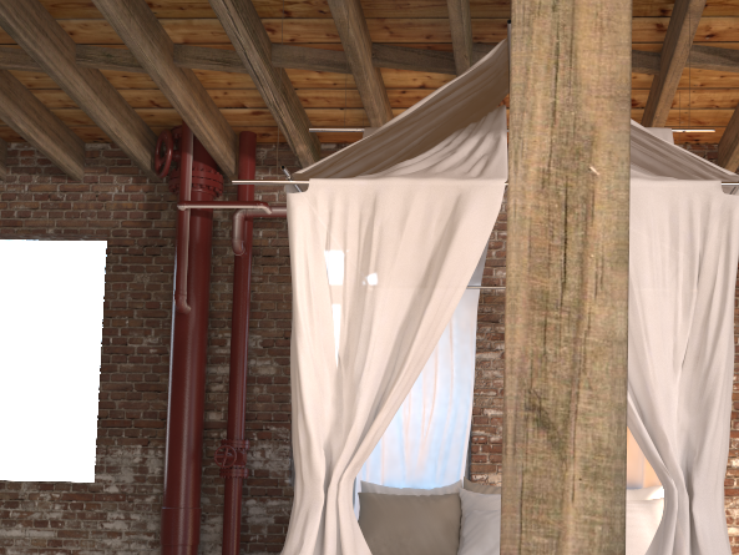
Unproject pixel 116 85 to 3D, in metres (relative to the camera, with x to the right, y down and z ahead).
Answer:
(-1.62, -1.21, 7.40)

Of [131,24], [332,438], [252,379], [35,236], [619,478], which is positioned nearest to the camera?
[619,478]

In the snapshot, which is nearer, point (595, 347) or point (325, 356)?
point (595, 347)

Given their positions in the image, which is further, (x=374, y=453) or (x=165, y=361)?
(x=165, y=361)

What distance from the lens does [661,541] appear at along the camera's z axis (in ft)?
13.3

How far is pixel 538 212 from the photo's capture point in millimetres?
2590

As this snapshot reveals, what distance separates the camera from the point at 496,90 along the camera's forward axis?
4960 mm

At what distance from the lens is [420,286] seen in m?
4.37

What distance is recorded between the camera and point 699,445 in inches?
159

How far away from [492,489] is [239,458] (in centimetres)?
201

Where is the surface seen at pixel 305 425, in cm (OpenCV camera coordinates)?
(-24, 57, 425)

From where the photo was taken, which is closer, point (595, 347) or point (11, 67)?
point (595, 347)

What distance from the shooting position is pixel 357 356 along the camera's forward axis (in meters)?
4.31

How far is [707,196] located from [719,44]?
2445mm

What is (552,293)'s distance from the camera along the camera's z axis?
255cm

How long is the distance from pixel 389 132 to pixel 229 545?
12.8ft

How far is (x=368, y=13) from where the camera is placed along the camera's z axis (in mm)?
6247

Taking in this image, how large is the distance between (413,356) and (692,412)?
3.62 ft

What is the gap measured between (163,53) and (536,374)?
4.59 m

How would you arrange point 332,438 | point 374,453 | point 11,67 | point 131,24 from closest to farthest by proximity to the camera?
point 332,438 → point 131,24 → point 374,453 → point 11,67

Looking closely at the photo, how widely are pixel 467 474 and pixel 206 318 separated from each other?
215 centimetres

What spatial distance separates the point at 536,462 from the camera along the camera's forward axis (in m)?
2.48

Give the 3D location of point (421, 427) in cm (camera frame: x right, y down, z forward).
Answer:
(31, 88, 644)
